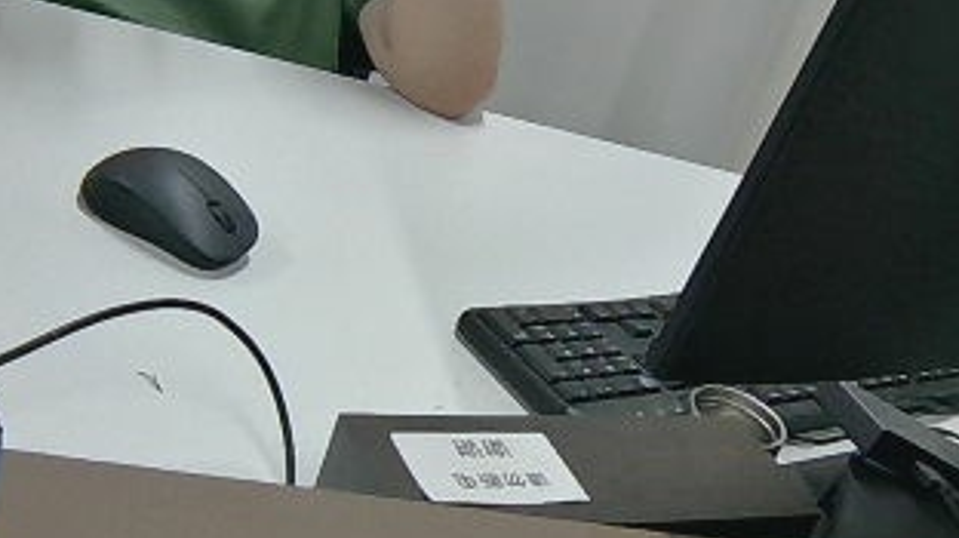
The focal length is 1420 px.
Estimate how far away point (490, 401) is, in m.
0.801
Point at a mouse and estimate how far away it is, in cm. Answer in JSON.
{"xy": [152, 192], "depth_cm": 81.1}
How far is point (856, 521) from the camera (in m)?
0.749
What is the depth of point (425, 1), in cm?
109.5
